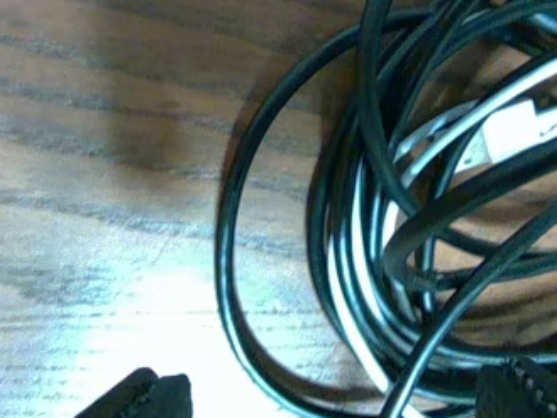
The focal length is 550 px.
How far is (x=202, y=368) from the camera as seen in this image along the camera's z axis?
147mm

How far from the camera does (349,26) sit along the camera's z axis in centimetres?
13.1

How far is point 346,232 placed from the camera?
5.11 inches

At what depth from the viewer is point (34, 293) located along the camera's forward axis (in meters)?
0.136

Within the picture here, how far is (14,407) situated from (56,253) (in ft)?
0.136

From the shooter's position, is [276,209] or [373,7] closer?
[373,7]

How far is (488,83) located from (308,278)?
0.070 meters

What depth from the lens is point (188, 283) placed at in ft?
0.462

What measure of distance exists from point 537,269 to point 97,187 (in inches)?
4.49

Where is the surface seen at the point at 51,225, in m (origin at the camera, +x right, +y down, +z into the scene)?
(-0.052, 0.004, 0.132)

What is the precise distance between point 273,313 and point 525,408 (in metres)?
0.077

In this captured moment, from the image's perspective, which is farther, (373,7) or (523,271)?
(523,271)

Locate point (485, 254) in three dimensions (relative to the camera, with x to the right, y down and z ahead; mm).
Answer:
(54, 12, 140)

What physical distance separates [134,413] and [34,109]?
0.242ft

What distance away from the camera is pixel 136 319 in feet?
0.463

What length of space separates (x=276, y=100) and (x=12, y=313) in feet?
0.264

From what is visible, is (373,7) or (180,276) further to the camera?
(180,276)

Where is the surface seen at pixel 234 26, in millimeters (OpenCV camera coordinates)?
(-10, -42, 127)

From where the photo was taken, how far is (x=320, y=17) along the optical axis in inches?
5.10

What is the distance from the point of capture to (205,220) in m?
0.138

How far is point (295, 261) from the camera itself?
0.472ft
